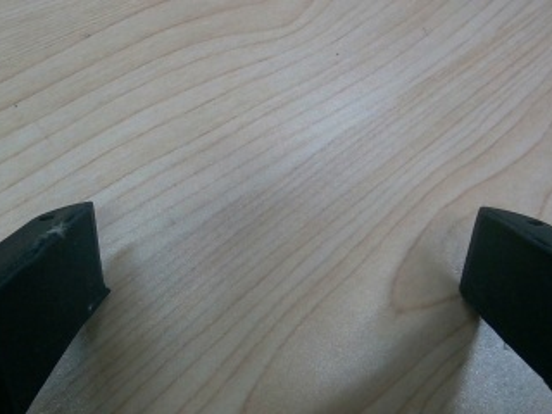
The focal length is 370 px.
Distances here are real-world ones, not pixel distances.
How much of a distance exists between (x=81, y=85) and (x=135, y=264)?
0.215ft

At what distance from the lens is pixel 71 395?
3.16 inches

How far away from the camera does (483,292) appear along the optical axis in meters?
0.083

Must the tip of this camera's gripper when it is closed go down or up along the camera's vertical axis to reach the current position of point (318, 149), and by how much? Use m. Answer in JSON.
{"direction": "up", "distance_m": 0.024}

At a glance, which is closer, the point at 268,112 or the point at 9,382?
the point at 9,382

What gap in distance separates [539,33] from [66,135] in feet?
0.548

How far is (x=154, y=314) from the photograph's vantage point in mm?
90

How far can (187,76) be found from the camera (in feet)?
0.400

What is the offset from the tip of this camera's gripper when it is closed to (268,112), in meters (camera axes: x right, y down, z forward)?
(-0.004, -0.036, 0.005)

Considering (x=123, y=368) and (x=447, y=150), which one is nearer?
(x=123, y=368)

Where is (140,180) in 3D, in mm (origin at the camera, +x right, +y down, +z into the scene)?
(-39, -8, 104)

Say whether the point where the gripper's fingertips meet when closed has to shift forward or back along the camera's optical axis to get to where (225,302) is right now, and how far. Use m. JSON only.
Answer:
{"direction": "back", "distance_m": 0.021}

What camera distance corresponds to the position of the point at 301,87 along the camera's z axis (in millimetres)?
123

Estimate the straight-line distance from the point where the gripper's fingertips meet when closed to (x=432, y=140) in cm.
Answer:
5.4

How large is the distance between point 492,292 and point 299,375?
0.147 feet

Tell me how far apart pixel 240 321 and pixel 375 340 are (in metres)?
0.033

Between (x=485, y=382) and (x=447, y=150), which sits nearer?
(x=485, y=382)

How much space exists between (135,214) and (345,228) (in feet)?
0.190

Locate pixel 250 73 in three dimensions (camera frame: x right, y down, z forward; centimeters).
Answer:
(-0.9, -4.5, 12.4)

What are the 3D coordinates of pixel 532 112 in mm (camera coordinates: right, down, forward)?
(82, -30, 126)

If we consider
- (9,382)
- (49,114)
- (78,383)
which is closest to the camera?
(9,382)

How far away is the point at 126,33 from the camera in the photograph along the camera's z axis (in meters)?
0.128

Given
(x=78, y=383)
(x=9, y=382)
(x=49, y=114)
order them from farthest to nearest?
(x=49, y=114) > (x=78, y=383) > (x=9, y=382)

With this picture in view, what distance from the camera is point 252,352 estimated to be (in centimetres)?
8.8

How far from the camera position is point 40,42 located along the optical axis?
124mm

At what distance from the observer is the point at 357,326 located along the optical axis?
0.305 feet

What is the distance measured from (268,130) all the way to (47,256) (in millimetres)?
72
